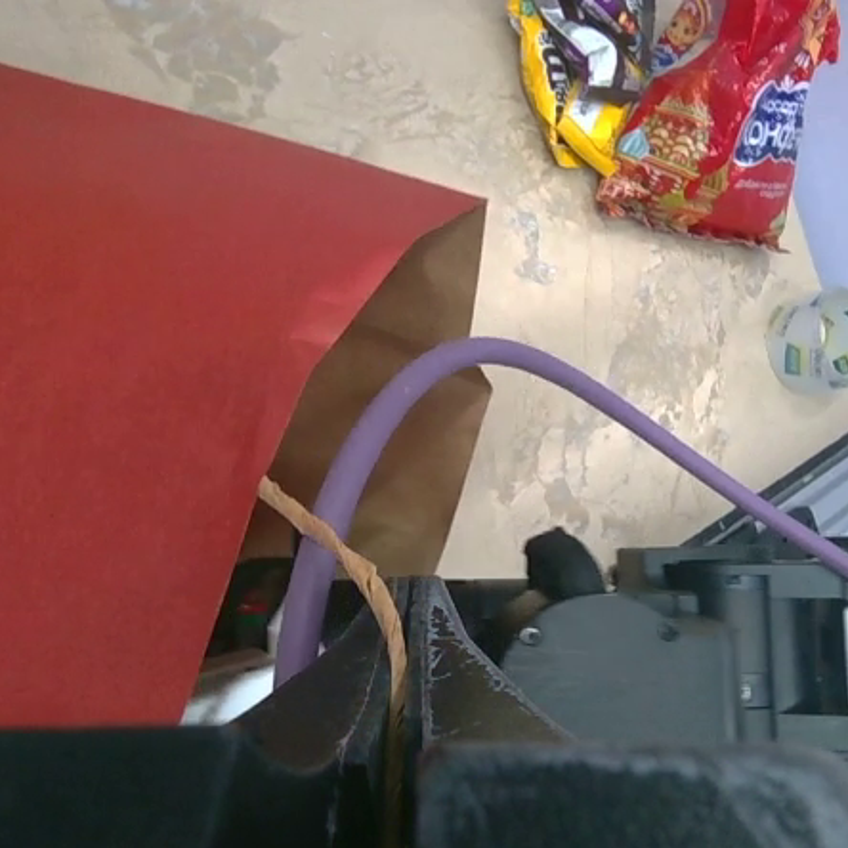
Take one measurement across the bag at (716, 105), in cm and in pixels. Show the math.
True span ≈ 12.8 cm
Opposite edges: (649, 85), (801, 131)
Span in the image = √((801 - 649)² + (131 - 85)²) = 159 px
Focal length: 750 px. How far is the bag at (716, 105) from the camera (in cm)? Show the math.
Distance = focal length · true span / span in the image = 750 · 12.8 / 159 = 60.4 cm
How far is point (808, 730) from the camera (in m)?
0.246
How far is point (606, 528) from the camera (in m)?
0.570
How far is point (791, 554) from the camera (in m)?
0.270
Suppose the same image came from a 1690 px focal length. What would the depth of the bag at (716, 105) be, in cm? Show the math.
Distance = focal length · true span / span in the image = 1690 · 12.8 / 159 = 136.1 cm
